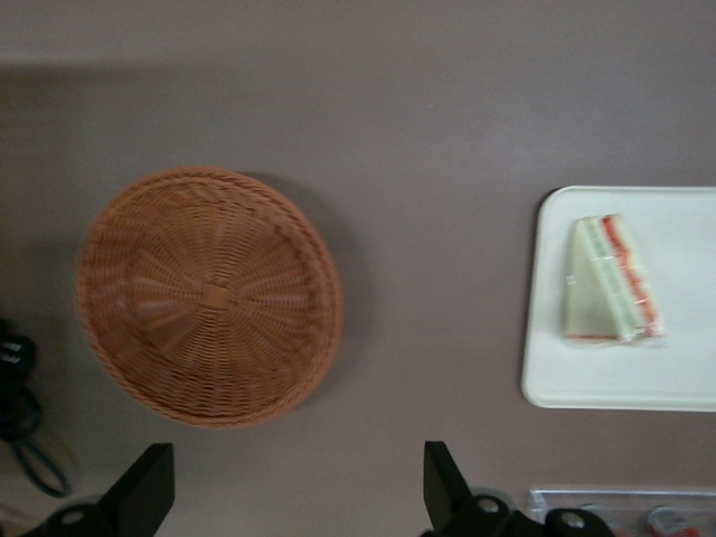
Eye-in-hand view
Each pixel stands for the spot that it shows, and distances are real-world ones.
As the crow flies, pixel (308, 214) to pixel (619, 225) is three hundred forty-six millimetres.
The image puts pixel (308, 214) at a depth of four hundred ninety-six millimetres.
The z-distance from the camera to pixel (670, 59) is four hundred forty-nine millimetres.
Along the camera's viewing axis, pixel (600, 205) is four hundred eighty-two millimetres out.
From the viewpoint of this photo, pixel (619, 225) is four hundred seventy-seven millimetres away.
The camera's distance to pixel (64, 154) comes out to four hundred ninety-three millimetres.
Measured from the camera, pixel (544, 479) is five hundred fifty-seven millimetres away.
